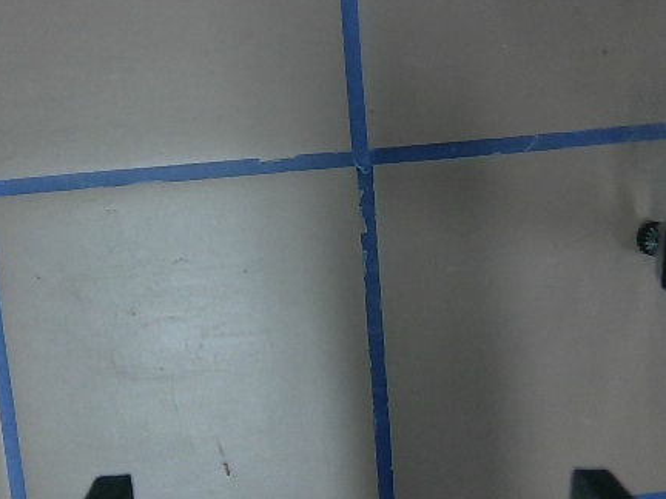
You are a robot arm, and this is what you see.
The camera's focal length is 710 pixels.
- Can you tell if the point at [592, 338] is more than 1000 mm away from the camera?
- No
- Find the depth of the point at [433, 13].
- 426 mm
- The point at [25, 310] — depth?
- 442 mm
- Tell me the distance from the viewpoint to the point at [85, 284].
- 442 mm
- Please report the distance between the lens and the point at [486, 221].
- 448 mm
